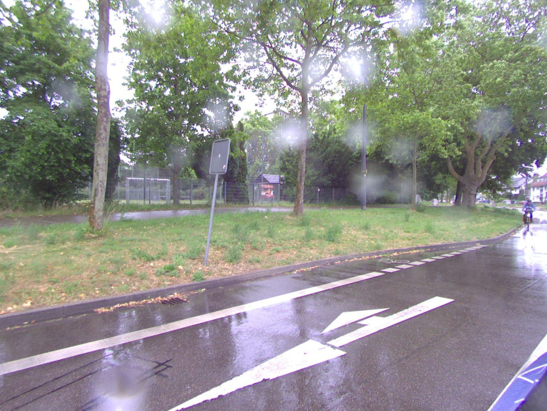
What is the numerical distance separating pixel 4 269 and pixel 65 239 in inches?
82.4

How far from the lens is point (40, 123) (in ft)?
42.8

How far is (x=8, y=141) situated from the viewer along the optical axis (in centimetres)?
1307

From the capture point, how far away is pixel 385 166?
3924 centimetres

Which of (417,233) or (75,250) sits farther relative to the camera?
(417,233)

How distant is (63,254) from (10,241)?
1350 millimetres

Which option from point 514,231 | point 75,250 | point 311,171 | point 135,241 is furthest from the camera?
point 311,171

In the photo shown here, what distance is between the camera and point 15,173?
1252 centimetres

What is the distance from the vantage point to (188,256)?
7.01m

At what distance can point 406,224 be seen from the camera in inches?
592

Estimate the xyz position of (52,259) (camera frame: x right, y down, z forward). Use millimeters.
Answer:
(-3910, 927, 5985)

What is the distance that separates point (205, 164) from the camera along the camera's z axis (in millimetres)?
20058

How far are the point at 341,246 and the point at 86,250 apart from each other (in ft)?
21.7

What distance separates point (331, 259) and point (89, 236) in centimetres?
579

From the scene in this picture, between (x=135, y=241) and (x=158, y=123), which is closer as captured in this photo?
(x=135, y=241)

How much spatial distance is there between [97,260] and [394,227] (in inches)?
459

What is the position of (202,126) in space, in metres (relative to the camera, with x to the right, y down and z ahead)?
(-4.45, -4.75, 21.95)

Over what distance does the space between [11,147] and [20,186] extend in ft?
5.15

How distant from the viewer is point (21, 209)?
12.7 m

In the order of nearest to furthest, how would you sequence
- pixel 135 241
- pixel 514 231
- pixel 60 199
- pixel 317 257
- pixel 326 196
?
pixel 135 241 < pixel 317 257 < pixel 60 199 < pixel 514 231 < pixel 326 196

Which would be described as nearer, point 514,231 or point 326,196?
point 514,231

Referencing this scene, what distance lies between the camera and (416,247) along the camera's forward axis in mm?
11449

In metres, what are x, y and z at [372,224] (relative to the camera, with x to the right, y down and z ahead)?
(3.70, 0.70, 13.72)
